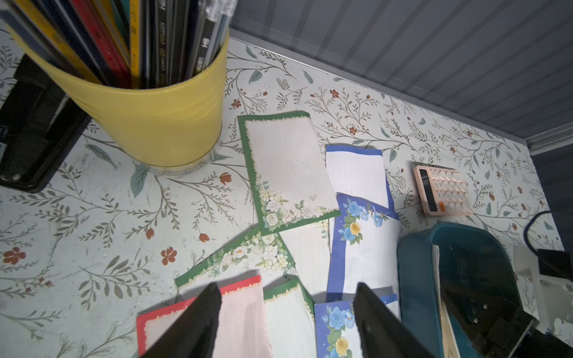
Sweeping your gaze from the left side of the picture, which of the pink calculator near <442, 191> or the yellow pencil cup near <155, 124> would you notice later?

The pink calculator

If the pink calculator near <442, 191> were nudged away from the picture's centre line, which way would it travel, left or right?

Right

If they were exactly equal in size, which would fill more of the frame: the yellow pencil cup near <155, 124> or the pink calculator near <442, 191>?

The yellow pencil cup

